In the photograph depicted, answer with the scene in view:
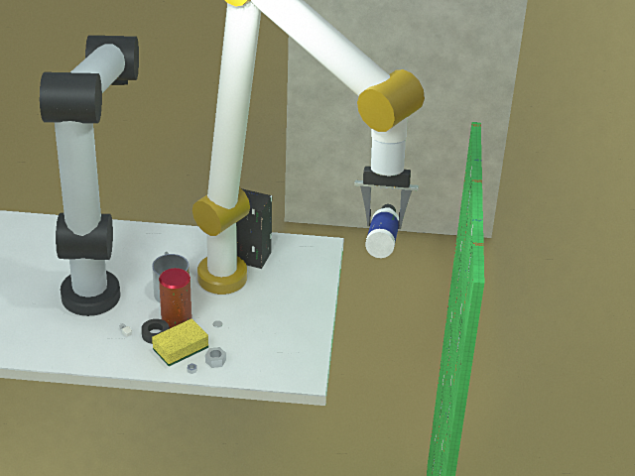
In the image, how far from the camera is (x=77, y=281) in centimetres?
276.4

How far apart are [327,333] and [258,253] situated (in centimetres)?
26.7

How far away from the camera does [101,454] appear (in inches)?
138.43

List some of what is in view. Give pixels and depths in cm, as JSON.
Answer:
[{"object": "bottle", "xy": [382, 232], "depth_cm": 237.8}, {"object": "nut", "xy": [215, 353], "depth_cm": 269.9}]

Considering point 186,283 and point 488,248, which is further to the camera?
point 488,248

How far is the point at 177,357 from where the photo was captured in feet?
8.781

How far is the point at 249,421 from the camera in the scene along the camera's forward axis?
3629 mm

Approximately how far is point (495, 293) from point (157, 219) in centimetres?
115.5

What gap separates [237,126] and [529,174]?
222.8cm

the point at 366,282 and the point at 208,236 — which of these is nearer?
the point at 208,236

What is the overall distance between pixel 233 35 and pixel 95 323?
0.735 m

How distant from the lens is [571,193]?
4.525 m

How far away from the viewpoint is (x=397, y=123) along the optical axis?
7.618ft

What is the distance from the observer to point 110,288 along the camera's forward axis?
281.1 centimetres

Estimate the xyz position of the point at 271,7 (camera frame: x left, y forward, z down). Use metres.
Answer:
(0.084, 2.342, -0.419)

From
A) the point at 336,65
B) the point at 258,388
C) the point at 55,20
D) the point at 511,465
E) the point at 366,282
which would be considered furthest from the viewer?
the point at 55,20

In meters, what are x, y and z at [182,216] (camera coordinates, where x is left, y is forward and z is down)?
(0.457, 4.350, -0.072)

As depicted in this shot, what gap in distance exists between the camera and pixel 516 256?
13.925 feet
